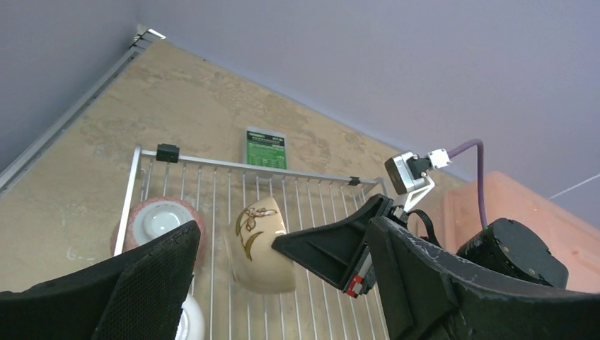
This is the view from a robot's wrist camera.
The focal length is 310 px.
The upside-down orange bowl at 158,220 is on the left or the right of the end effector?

left

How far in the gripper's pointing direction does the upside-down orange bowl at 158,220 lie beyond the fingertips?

117 millimetres

